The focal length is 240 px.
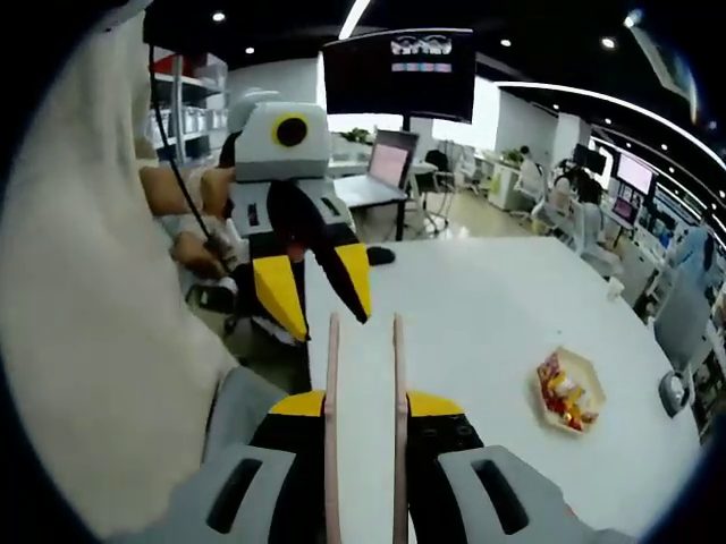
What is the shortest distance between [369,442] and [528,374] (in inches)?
13.37

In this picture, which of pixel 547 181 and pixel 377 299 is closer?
pixel 377 299

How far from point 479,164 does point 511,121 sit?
2.000m

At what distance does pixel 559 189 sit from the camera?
172.0 centimetres

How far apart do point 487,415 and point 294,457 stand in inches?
15.85

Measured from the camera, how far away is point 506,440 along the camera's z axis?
0.285 m

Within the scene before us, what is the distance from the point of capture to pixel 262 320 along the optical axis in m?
0.887

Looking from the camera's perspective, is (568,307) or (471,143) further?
(471,143)

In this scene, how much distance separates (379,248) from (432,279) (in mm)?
182

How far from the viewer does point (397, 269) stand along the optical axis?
0.661m

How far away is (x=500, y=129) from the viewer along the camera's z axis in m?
4.061

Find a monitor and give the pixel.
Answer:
(397, 74)

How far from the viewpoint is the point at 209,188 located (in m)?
0.190

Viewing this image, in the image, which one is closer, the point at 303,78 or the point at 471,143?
the point at 303,78

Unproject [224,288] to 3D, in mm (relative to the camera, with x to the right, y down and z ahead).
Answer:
(-564, 32, 825)

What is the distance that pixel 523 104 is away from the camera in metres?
3.617

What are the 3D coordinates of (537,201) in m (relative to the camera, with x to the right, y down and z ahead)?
(2.363, -1.105, 2.608)

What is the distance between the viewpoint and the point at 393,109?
700 millimetres
